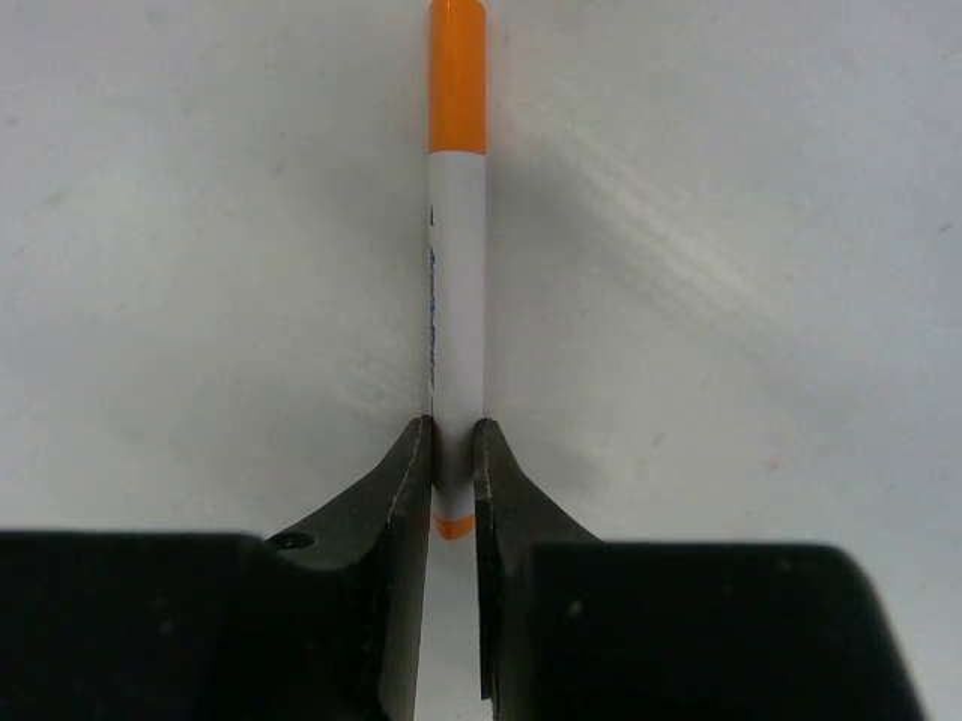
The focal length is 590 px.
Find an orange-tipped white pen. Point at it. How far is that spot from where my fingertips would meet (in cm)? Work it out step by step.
Where the fingertips would meet: at (456, 435), depth ≈ 14.9 cm
Orange-tipped white pen: at (459, 116), depth ≈ 12.3 cm
Forward = object depth − fingertip depth = 12.3 − 14.9 = -2.6 cm
Right of the fingertips ≈ 0.2 cm
Down from the fingertips ≈ -7.0 cm
Straight-line distance = √(forward² + right² + down²) = √((-2.6)² + 0.2² + (-7.0)²) = 7.5 cm
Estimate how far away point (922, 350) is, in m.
0.141
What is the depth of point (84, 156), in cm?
14.0
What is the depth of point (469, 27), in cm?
12.1
